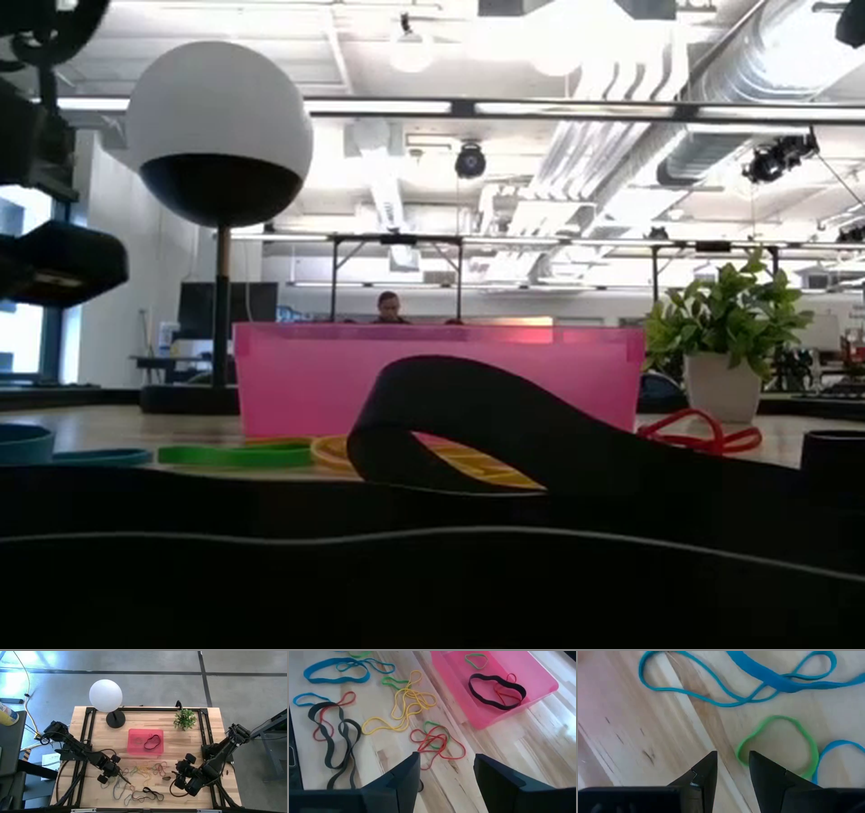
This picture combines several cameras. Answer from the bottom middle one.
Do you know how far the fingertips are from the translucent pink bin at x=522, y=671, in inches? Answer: 14.5in
